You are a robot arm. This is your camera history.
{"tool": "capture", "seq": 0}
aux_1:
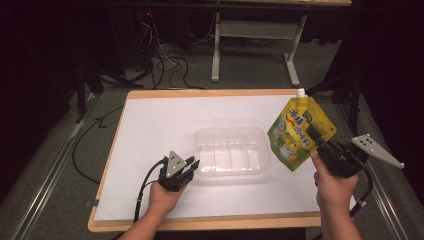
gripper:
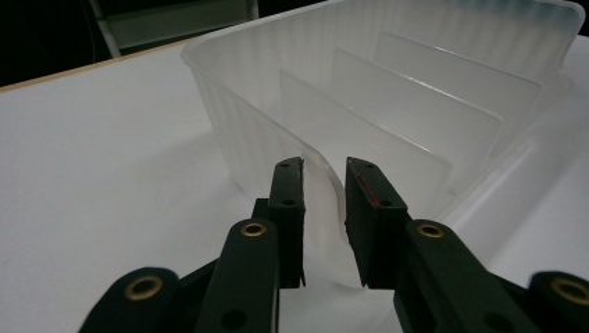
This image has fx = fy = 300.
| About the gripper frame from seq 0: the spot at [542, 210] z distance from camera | 19.6 cm |
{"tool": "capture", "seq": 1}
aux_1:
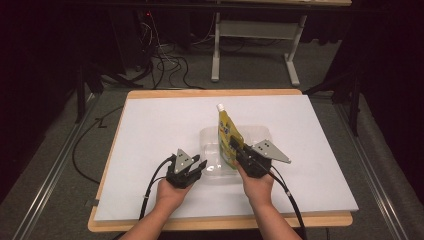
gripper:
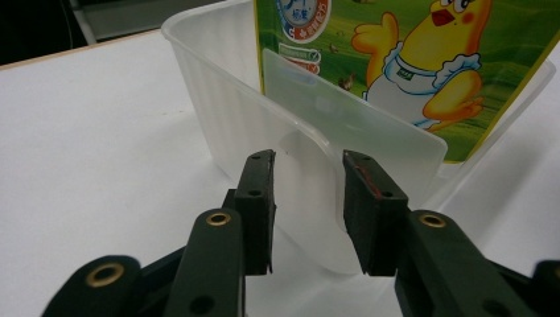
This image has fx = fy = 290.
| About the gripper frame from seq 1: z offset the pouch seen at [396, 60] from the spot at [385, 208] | 6.4 cm |
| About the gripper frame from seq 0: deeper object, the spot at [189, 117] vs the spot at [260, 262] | The spot at [189, 117] |
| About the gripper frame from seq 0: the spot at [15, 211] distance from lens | 19.7 cm |
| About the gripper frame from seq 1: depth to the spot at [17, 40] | 116.1 cm |
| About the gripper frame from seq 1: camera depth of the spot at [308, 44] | 15.7 cm |
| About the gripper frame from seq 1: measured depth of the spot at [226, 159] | 18.1 cm |
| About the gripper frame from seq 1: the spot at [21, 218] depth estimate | 16.7 cm |
